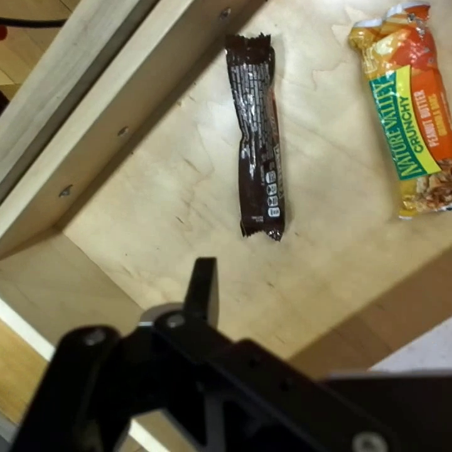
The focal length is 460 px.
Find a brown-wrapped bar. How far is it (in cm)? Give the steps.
Location: (260, 138)
Endpoints: (249, 37), (262, 231)
Apparent size = √((262 − 249)² + (231 − 37)²) = 194 px
Actual size ≈ 12.7 cm
Depth = focal length × actual size ÷ apparent size = 460 × 12.7 ÷ 194 = 30.1 cm
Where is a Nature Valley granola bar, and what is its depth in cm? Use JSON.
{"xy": [417, 119], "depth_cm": 27.2}
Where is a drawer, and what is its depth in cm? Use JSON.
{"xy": [169, 194], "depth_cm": 35.0}
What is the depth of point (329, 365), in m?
0.373
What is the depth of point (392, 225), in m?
0.324
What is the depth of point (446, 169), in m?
0.278
